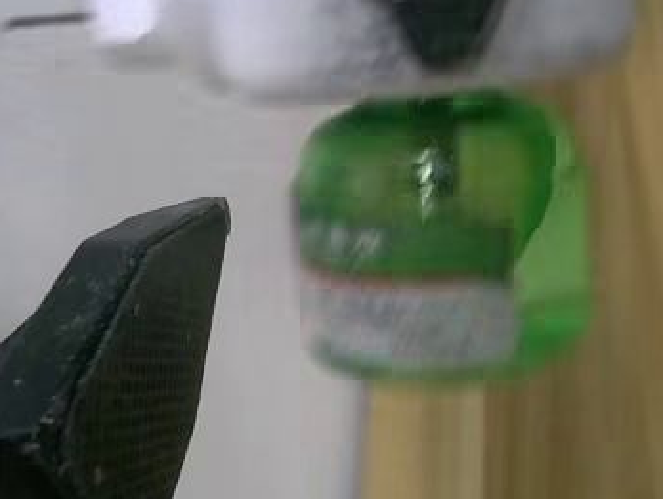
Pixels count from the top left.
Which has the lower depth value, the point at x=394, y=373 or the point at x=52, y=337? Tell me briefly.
The point at x=52, y=337 is nearer.
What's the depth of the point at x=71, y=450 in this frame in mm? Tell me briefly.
It's 65 millimeters away.
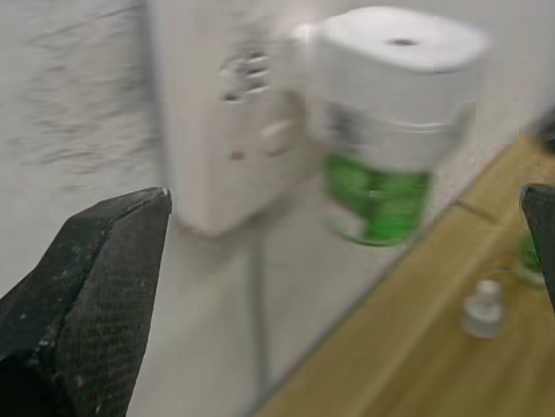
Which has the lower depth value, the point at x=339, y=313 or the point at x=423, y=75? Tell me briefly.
The point at x=423, y=75 is nearer.
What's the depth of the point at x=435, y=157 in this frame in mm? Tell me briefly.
It's 177 millimeters away.
